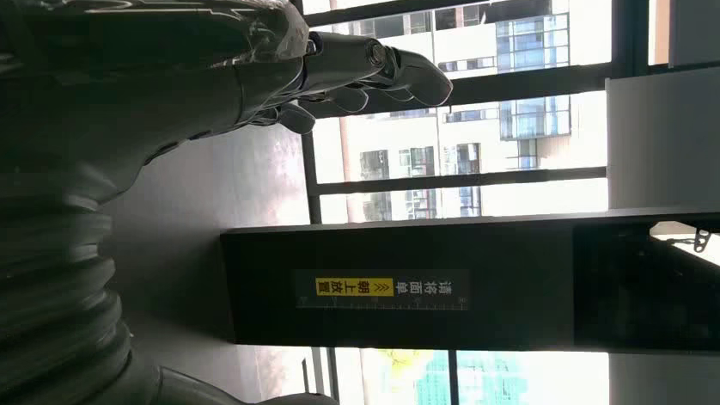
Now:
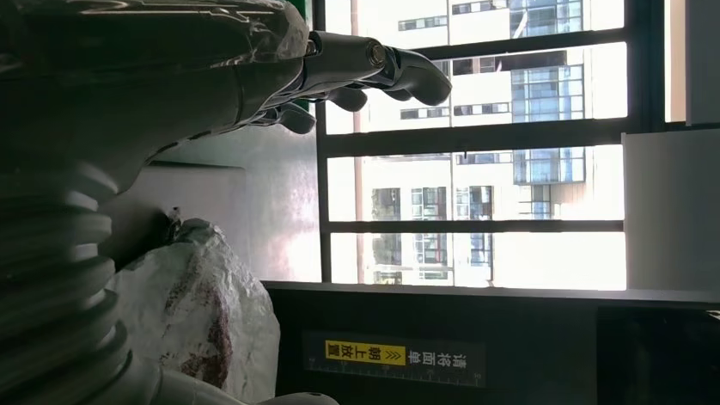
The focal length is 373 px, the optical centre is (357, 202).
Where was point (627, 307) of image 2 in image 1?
[601, 224]
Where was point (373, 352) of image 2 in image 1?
[362, 285]
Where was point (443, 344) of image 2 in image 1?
[430, 273]
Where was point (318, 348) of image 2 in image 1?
[308, 286]
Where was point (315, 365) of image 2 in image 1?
[307, 303]
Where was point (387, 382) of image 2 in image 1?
[377, 313]
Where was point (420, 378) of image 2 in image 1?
[408, 307]
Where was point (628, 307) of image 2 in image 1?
[602, 224]
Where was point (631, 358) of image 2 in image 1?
[606, 272]
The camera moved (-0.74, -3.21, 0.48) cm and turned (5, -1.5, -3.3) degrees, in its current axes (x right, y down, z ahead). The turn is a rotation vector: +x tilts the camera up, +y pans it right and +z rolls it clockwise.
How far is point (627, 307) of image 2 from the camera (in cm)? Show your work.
In image 1: (601, 224)
Lens distortion: small
With the camera's turn undone = (601, 224) rotated by (-5, 1.5, 3.3) degrees = (615, 272)
Parallax in y = 272 - 307 = -35 px
Pixels from centre = 272 - 202 = 70 px
Depth = (focal length * move down - pixels from centre * move ahead) / parallax = (373 * (-3.21) - 70 * 0.48) / (-35) = (-1197.33 - 33.6) / (-35) = -1230.93 / (-35) = 35.2 cm
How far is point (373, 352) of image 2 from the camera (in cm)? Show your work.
In image 1: (362, 285)
Lens distortion: small
With the camera's turn undone = (362, 285) rotated by (-5, 1.5, 3.3) degrees = (366, 320)
Parallax in y = 320 - 352 = -32 px
Pixels from centre = 320 - 202 = 118 px
Depth = (focal length * move down - pixels from centre * move ahead) / parallax = (373 * (-3.21) - 118 * 0.48) / (-32) = (-1197.33 - 56.64) / (-32) = -1253.97 / (-32) = 39.2 cm
